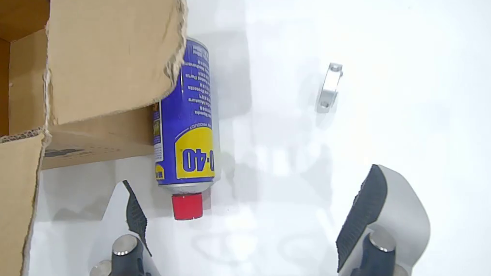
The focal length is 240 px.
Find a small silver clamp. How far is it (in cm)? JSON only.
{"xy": [328, 88], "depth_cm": 23.2}
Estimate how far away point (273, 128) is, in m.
0.286
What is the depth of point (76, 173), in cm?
33.3
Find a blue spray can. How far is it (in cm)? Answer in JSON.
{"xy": [186, 130], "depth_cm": 24.5}
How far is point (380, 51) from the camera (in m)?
0.267
